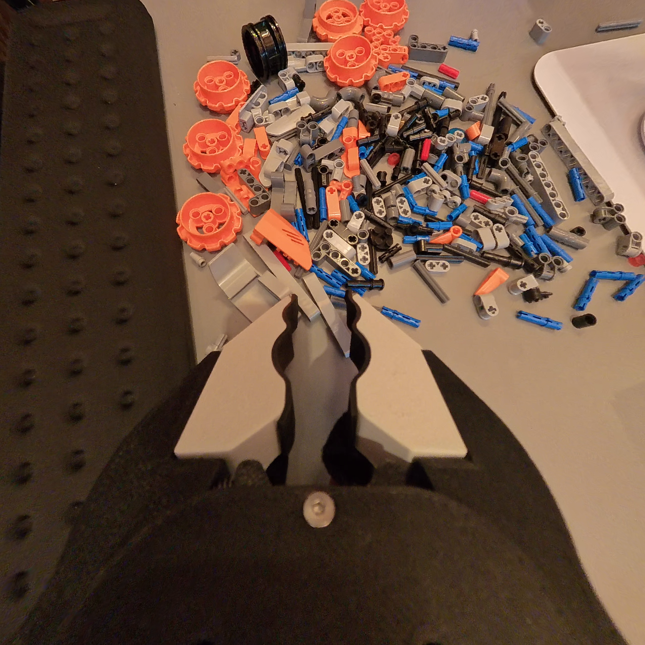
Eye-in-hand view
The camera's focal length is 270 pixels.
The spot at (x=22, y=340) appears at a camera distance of one hundred thirty-seven millimetres.
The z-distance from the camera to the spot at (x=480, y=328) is one hundred sixty-four millimetres.
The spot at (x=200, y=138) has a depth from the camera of one hundred eighty-six millimetres.
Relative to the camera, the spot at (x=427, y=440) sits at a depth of sixty-five millimetres.
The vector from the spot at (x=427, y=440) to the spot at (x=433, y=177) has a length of one hundred seventy-eight millimetres.
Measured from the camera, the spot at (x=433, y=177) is one hundred eighty-two millimetres away.
